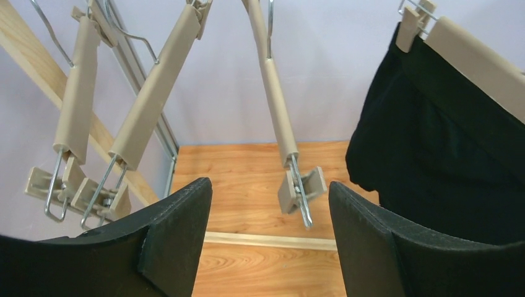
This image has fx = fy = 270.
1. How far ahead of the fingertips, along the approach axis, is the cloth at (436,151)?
Estimated 0.127 meters.
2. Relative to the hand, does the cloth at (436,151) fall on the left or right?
Pretty sure it's right.
